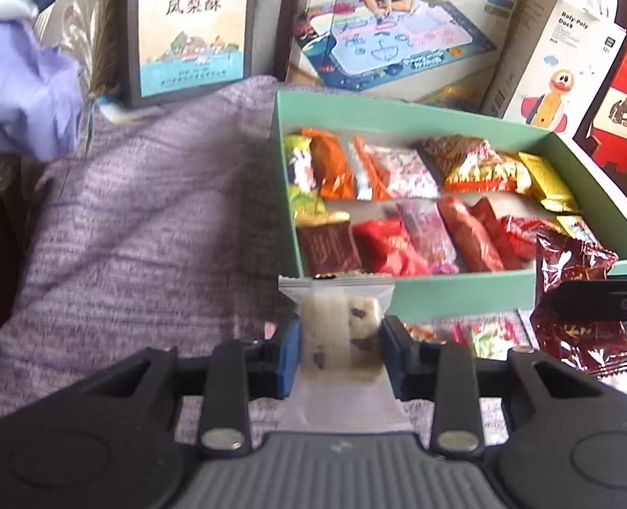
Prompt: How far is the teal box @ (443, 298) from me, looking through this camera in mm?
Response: 274 mm.

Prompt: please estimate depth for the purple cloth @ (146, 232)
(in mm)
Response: 283 mm.

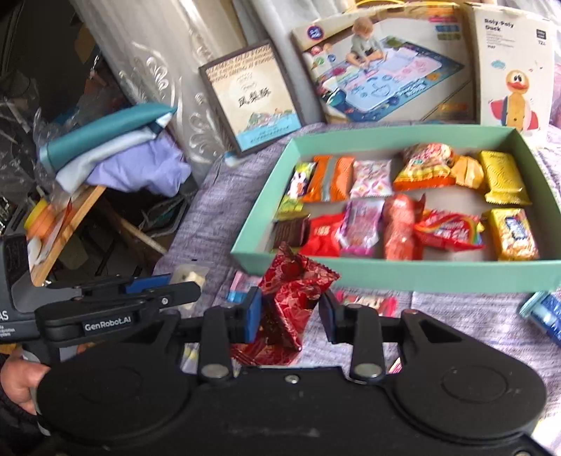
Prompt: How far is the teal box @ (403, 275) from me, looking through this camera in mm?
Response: 224 mm.

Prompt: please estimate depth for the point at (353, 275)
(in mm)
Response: 250 mm.

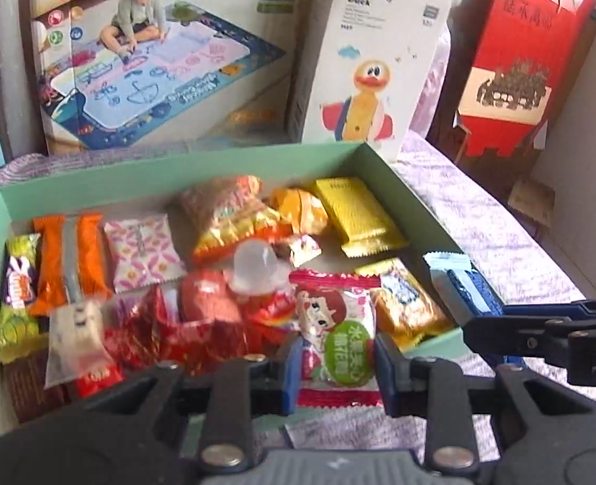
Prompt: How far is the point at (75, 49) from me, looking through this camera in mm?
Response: 334 mm.

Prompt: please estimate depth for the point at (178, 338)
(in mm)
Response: 235 mm.

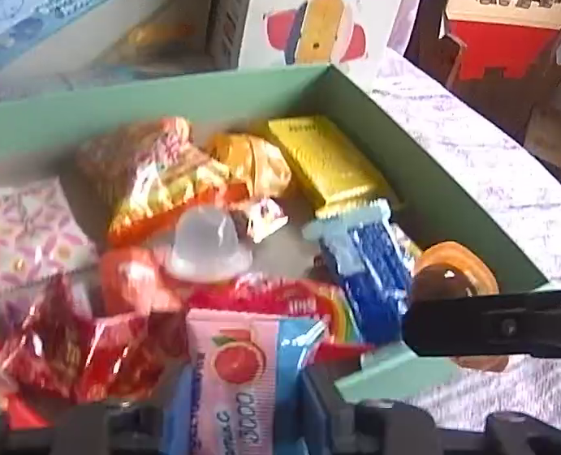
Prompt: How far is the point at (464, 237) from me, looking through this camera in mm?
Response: 367 mm.

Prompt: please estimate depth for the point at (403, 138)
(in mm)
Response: 398 mm.

